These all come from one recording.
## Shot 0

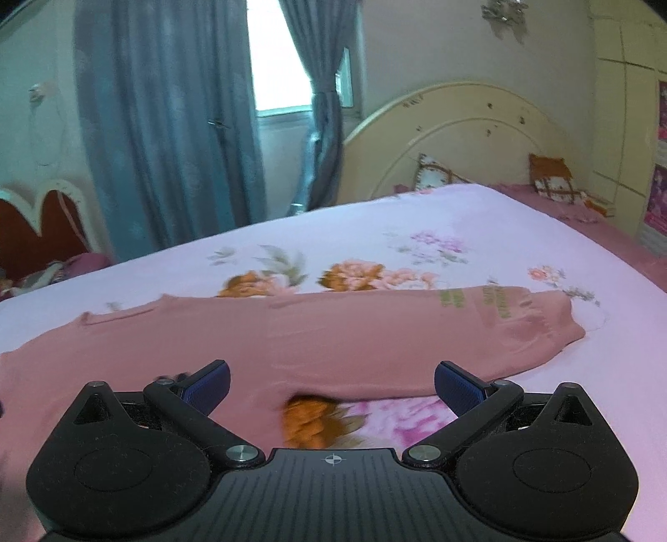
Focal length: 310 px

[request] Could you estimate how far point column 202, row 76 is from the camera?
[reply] 101 centimeters
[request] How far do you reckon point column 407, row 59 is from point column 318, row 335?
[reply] 151 centimeters
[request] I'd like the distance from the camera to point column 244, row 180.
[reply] 128 centimeters
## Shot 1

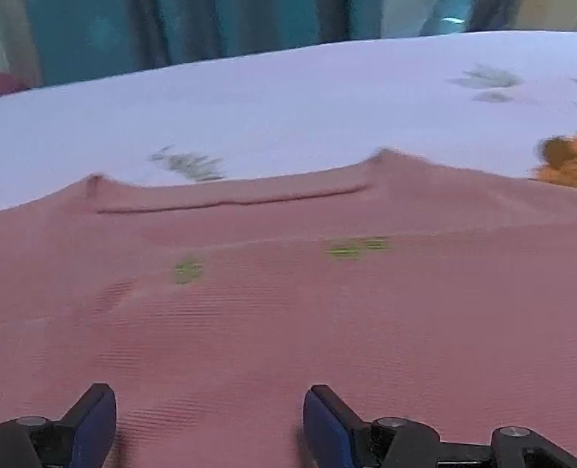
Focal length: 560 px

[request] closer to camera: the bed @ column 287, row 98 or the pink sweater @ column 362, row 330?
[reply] the pink sweater
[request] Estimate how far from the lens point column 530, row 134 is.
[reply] 34 centimeters
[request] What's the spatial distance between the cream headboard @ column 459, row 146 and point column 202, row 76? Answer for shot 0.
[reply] 131 centimeters
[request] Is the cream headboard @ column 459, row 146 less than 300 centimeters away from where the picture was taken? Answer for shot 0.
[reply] yes
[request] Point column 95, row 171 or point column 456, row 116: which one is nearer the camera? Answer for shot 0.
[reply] point column 95, row 171
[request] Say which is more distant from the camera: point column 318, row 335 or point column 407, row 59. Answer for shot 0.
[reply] point column 407, row 59
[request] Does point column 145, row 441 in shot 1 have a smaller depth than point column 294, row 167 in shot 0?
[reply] yes
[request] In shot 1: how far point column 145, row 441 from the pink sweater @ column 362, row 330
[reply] 9 centimeters
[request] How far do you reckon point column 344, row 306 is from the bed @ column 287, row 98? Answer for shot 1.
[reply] 22 centimeters
